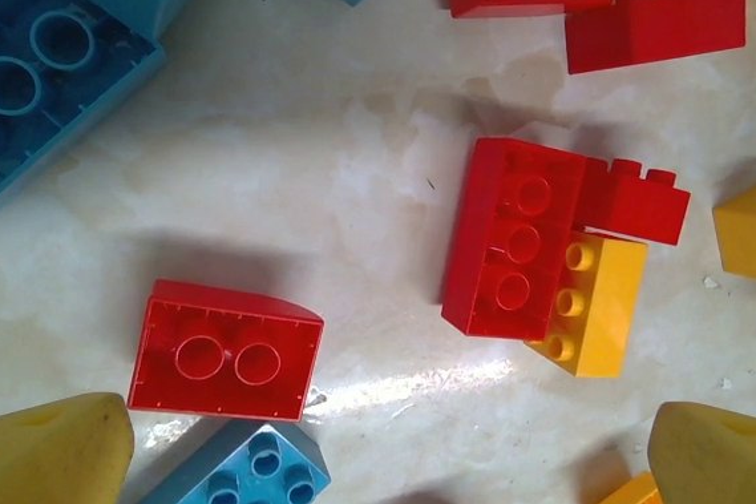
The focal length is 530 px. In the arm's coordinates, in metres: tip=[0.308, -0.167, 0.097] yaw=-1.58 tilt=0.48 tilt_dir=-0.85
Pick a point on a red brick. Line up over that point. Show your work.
Red brick: pixel (226, 351)
Where the gripper would land: (314, 323)
Offset right in the image: about -0.024 m
Offset up in the image: about -0.007 m
Image right, in the arm's axes = (cos(yaw), sin(yaw)) = (cos(-1.58), sin(-1.58)) = (-0.009, -1.000)
Image up, in the arm's axes = (-sin(yaw), cos(yaw)) = (1.000, -0.009)
Move = offset right * image right + offset up * image up = -0.024 * (-0.009, -1.000) + (-0.007) * (1.000, -0.009) = (-0.007, 0.024) m
New position = tip + move = (0.308, -0.167) + (-0.007, 0.024) = (0.301, -0.143) m
Distance to move = sqrt((-0.007)^2 + 0.024^2) = 0.025 m
Lined up to begin with (within 0.02 m)? 0.025 >= 0.02, so no
